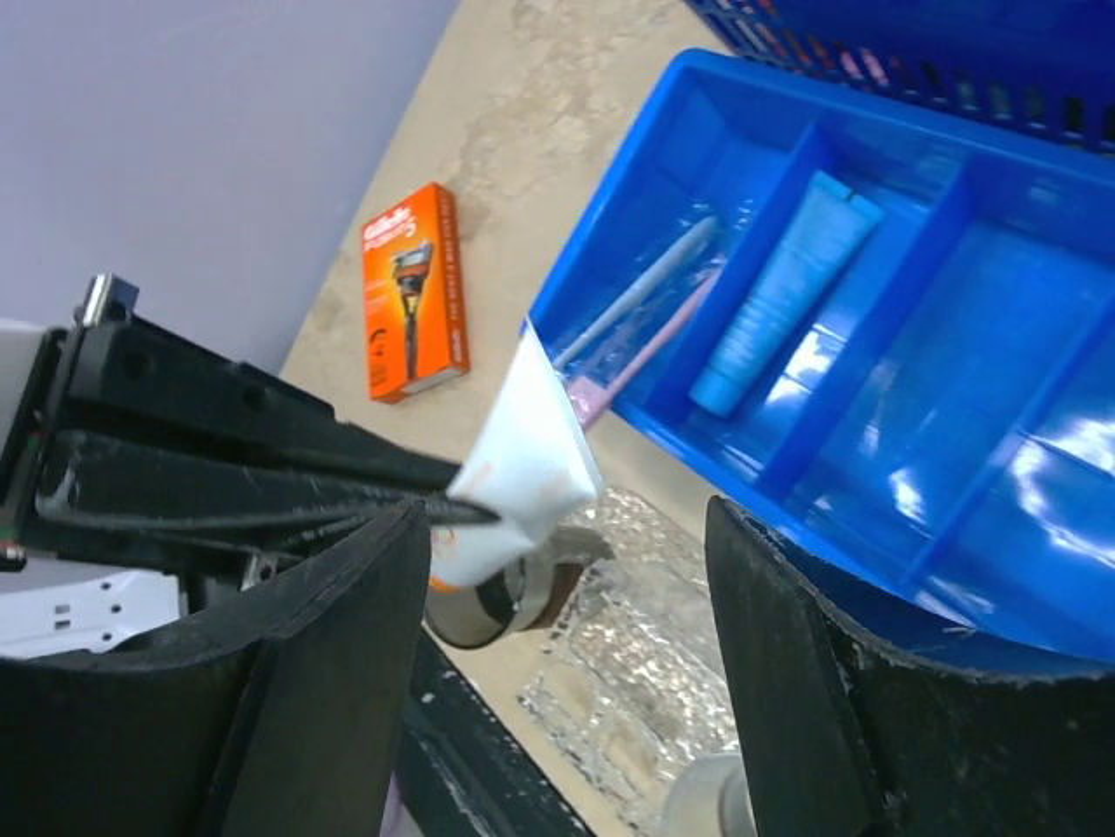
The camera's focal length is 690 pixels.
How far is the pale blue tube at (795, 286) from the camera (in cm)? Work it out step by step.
Actual span ~ 14.8 cm
Endpoints: (721, 416), (851, 191)
Span in pixels = sqrt((851 - 721)**2 + (416 - 191)**2) = 260 px
Distance from the camera = focal length * actual span / span in pixels = 690 * 14.8 / 260 = 39.3 cm
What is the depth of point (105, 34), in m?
0.520
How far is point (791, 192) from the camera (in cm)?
38.5
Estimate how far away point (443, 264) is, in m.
0.576
